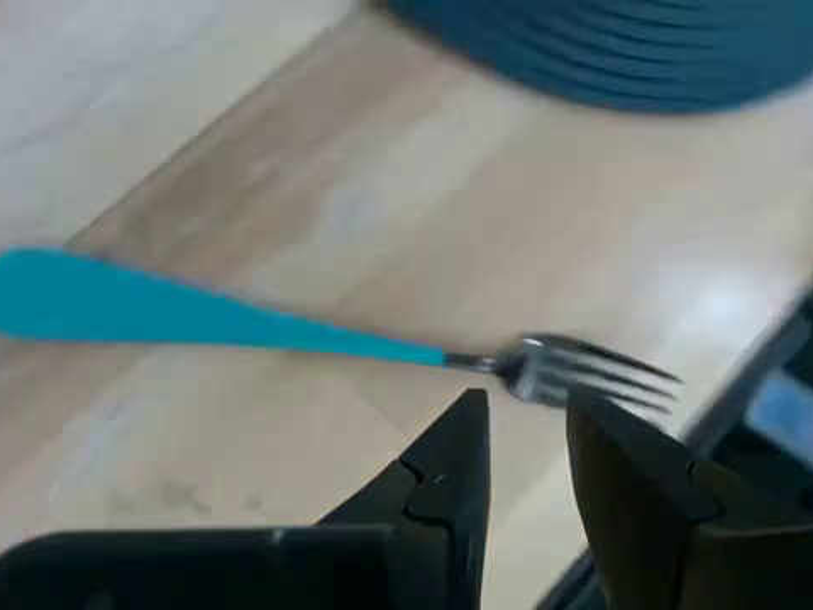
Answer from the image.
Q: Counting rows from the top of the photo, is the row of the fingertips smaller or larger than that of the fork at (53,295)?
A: The row number is larger for the fingertips.
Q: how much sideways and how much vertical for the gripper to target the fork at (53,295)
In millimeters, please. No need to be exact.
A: Roughly 97 millimetres left and 20 millimetres up.
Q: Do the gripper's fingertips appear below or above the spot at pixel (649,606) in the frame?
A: The gripper's fingertips appear above the spot at pixel (649,606) in the frame.
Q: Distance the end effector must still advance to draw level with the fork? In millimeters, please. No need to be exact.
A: Something like 9 millimetres.
